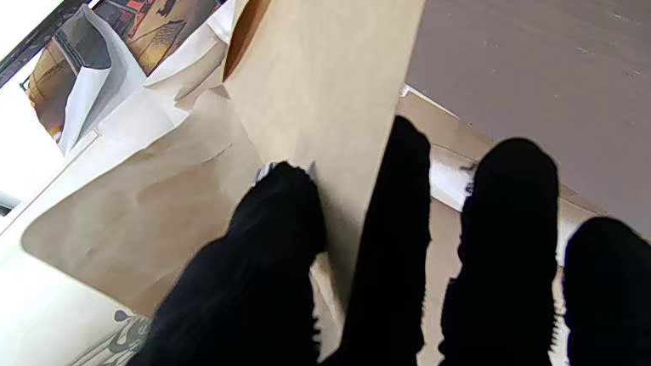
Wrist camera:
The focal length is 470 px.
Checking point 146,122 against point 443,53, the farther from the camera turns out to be point 146,122.
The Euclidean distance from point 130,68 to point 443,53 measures 103.1 inches.
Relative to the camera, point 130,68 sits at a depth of 108.3 inches.
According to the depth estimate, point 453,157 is 26.3 inches from the camera.
